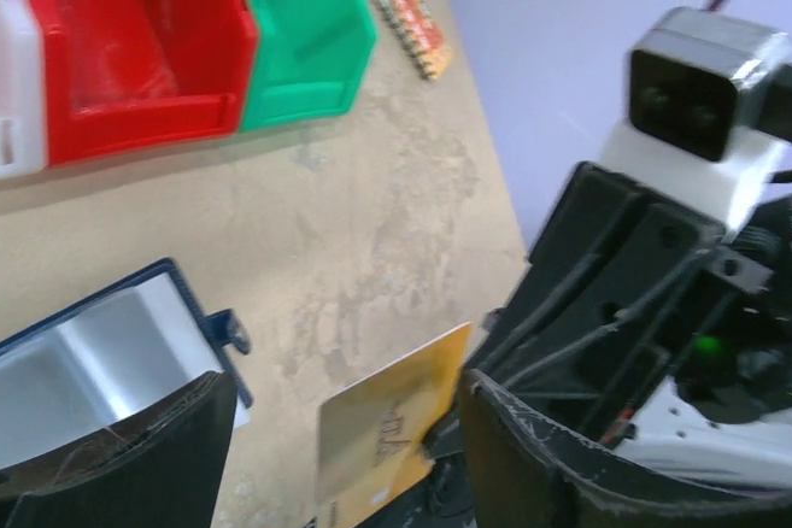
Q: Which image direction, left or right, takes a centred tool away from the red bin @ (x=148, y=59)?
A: Right.
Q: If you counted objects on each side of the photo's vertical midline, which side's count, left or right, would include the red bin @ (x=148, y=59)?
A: Left.
